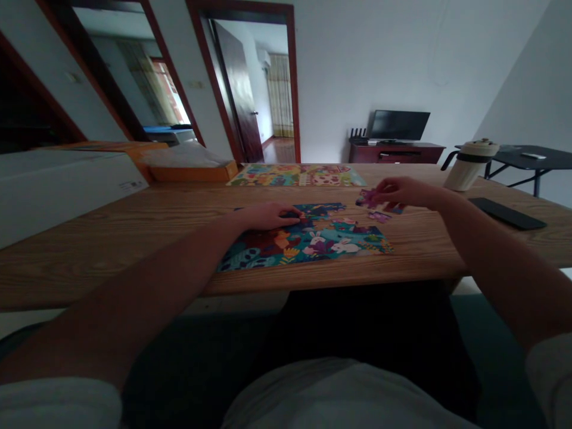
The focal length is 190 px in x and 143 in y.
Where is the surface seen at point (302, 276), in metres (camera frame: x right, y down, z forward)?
(0.026, 0.126, 0.295)

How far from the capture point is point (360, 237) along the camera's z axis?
354 mm

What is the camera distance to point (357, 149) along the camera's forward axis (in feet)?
7.652

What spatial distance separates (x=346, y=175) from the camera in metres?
0.703

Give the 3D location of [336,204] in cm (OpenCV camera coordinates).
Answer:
(13.2, -3.5, 48.4)

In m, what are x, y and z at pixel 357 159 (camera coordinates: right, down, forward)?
(0.928, -0.973, 2.335)

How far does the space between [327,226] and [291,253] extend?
114 millimetres

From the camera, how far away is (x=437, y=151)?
2.244 m

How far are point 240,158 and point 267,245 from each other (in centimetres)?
287.8

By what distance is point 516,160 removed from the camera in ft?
3.597

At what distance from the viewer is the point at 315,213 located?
0.450 m

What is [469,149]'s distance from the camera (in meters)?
0.447

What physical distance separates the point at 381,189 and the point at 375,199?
0.031 m

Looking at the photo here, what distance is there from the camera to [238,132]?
2.698 metres

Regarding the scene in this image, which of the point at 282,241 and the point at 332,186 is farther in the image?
the point at 332,186

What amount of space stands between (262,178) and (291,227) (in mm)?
367

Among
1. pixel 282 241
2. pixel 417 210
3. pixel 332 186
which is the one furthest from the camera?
pixel 332 186

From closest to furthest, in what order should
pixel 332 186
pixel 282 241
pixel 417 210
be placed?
pixel 282 241
pixel 417 210
pixel 332 186

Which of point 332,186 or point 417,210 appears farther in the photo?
point 332,186

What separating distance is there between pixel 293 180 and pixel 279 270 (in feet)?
1.510

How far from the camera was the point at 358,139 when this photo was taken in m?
2.399

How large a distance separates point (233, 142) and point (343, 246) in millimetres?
2814
